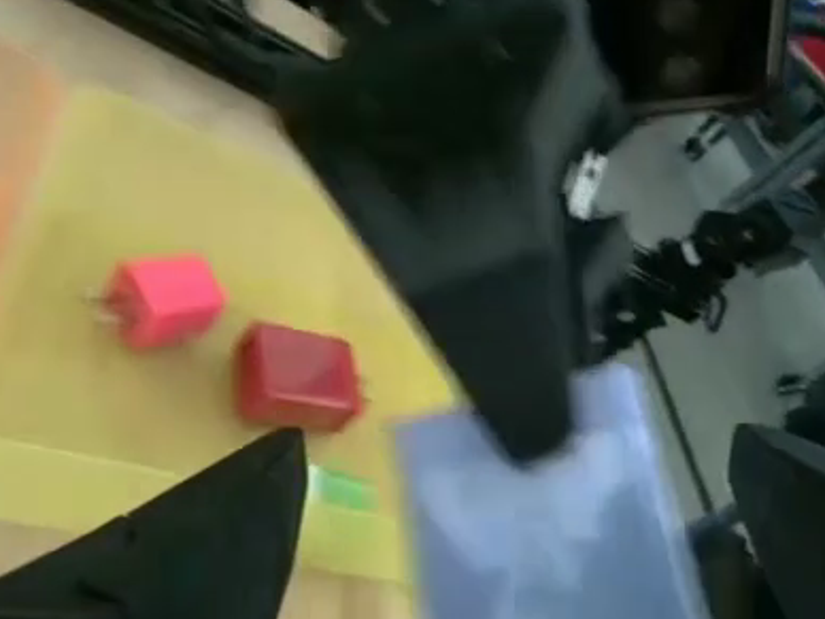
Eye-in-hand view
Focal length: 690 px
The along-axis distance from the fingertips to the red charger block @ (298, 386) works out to 20.2 centimeters.
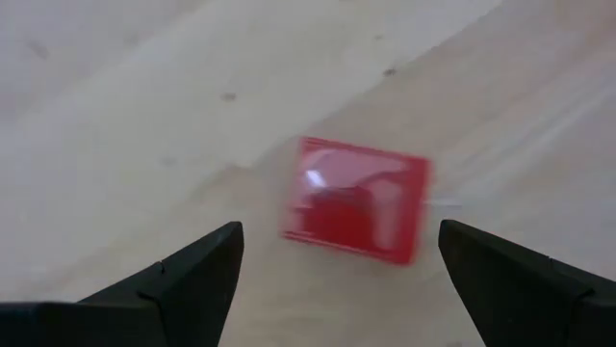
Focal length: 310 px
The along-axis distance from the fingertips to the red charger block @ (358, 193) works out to 5.1 centimeters.
